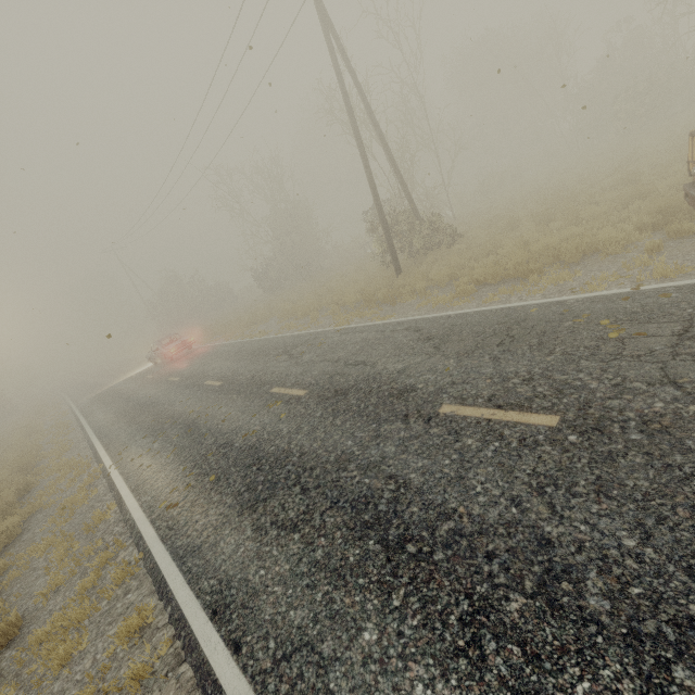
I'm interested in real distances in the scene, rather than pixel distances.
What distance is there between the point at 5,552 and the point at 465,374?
33.8 ft

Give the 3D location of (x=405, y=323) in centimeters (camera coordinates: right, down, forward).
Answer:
(153, -64, 915)

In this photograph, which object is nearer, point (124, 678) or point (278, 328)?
point (124, 678)

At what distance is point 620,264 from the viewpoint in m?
7.16

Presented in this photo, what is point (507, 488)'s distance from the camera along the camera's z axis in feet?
11.0

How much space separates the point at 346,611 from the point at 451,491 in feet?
4.83

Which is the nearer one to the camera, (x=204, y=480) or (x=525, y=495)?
(x=525, y=495)

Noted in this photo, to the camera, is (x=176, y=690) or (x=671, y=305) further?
(x=671, y=305)

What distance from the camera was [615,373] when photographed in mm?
4086

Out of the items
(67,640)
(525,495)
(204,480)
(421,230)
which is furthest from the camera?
(421,230)

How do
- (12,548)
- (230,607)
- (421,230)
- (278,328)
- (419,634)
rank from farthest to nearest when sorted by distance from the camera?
(278,328), (421,230), (12,548), (230,607), (419,634)

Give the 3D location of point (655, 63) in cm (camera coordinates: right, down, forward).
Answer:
(1847, -1703, 2084)

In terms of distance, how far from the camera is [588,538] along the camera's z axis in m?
2.67

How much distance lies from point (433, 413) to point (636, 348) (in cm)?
262

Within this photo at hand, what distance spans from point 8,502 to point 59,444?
277 inches

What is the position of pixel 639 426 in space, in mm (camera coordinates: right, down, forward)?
(2778, 750, 3311)

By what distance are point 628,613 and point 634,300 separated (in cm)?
484

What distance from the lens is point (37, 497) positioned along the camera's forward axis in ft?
32.2

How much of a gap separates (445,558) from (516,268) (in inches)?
315

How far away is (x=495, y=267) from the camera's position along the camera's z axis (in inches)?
359

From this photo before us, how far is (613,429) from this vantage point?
3402 mm

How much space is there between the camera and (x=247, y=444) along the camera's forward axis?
262 inches
